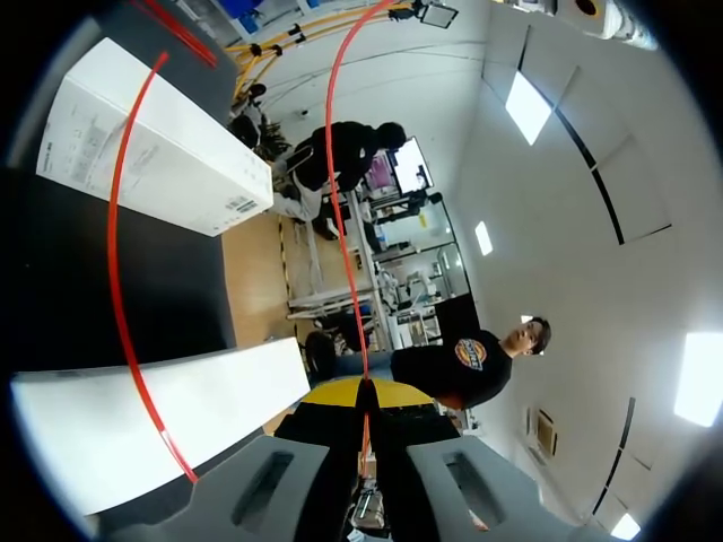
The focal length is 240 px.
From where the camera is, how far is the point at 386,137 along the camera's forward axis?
1414 mm

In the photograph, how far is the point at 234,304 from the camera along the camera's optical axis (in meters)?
1.250

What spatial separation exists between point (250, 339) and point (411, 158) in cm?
212.3

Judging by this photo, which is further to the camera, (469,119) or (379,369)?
(469,119)

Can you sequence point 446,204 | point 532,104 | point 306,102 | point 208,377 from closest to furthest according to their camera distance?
point 208,377
point 532,104
point 306,102
point 446,204

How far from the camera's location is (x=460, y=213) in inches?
201.29

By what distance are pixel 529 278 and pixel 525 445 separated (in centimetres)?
334.1

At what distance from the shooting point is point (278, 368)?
0.189 metres

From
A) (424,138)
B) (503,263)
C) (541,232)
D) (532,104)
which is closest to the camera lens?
(532,104)

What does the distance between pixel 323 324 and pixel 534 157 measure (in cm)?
288.6

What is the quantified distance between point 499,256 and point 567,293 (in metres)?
1.913

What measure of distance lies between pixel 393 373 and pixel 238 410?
1.190 metres

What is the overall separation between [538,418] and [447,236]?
4.350m

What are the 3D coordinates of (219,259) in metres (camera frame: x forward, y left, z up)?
(0.284, 0.204, 0.023)

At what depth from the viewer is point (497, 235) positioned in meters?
3.613

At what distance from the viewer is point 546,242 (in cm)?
217.5

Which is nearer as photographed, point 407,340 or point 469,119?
point 407,340

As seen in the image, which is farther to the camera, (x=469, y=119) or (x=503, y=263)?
(x=503, y=263)

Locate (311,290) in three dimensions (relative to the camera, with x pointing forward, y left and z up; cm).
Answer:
(237.6, 57.0, -14.8)

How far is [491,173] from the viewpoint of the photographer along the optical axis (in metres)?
3.052

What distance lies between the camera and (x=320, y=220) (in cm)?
292.9

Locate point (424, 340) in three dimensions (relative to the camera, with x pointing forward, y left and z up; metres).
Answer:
(1.921, -0.478, -0.542)

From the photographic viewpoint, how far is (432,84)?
2068 mm
